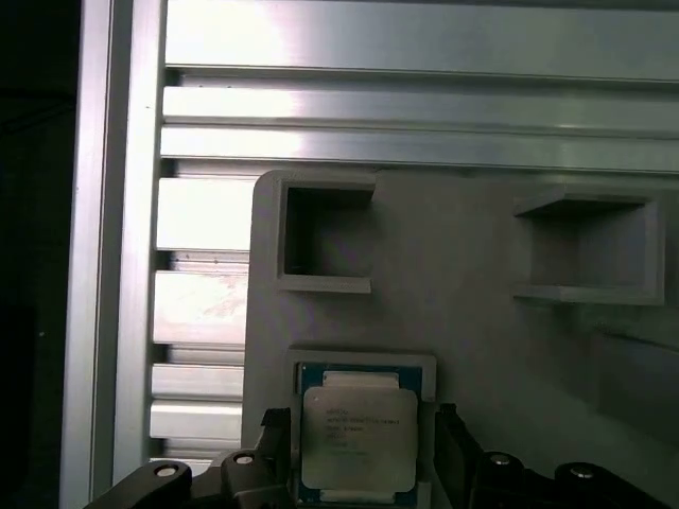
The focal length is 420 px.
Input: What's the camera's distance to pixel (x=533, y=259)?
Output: 172 mm
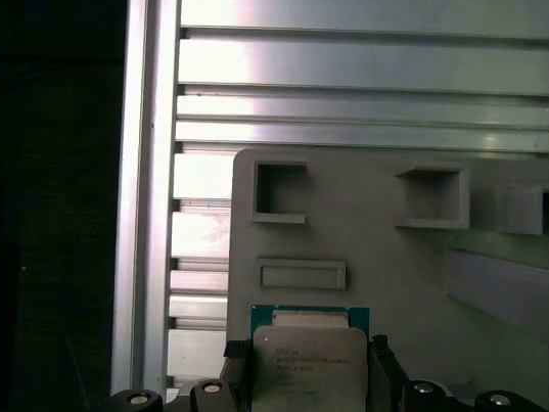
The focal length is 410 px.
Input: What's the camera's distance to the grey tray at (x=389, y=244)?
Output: 268 mm
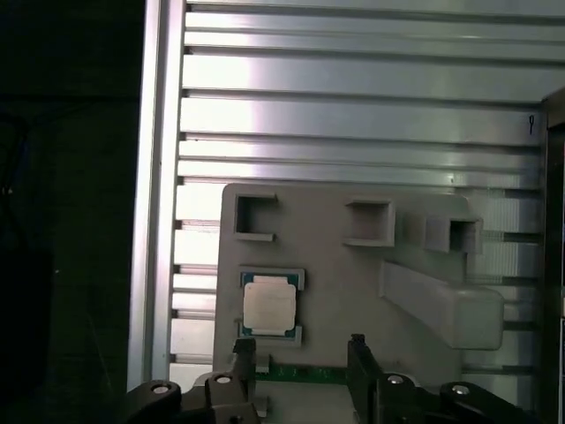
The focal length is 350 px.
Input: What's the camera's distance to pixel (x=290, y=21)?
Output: 320 mm
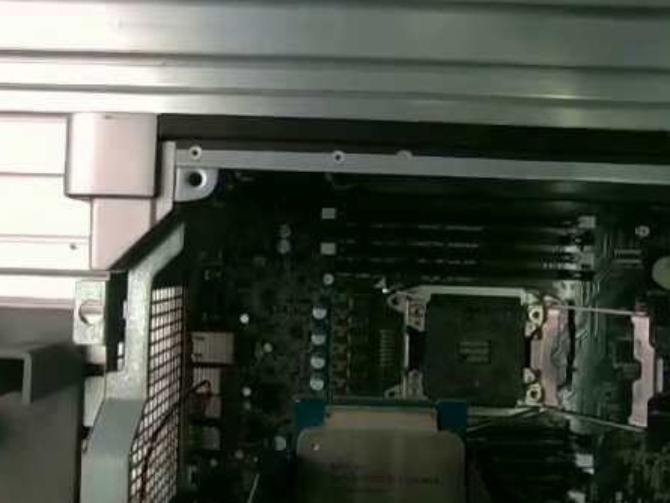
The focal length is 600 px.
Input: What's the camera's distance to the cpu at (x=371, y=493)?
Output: 151 mm
